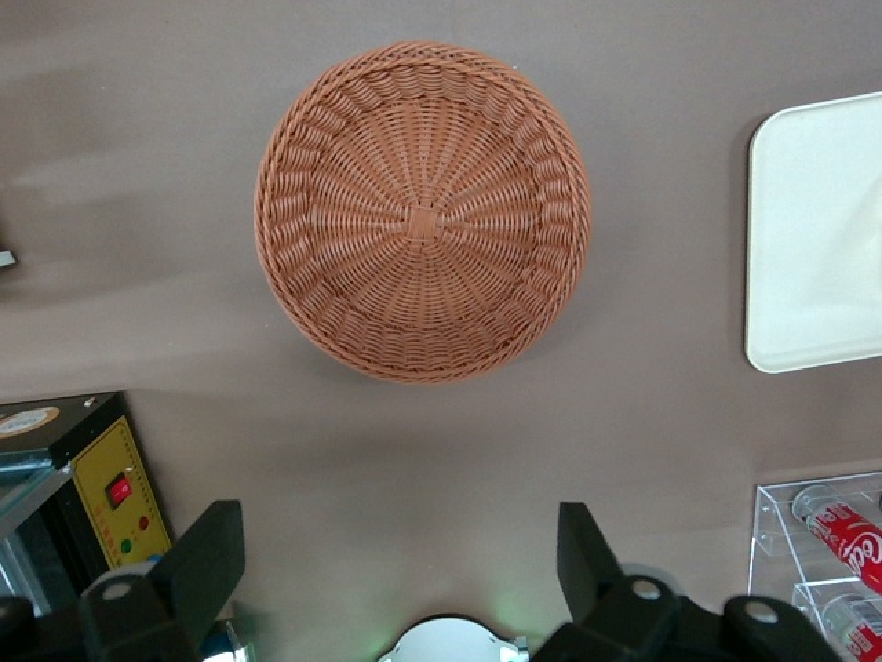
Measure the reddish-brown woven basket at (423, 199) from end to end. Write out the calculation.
Physical size ≈ 28.7 cm
Opposite edges: (422, 43), (422, 381)
Size in pixels = 381 - 43 = 338 px
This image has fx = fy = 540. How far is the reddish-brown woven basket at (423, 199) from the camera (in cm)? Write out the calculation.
Depth = focal length · physical size / size in pixels = 540 · 28.7 / 338 = 45.9 cm
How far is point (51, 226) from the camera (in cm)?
51.0
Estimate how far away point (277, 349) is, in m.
0.557
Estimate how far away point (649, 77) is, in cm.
47.8
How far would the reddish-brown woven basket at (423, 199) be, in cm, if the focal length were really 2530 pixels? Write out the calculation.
Depth = focal length · physical size / size in pixels = 2530 · 28.7 / 338 = 214.8 cm
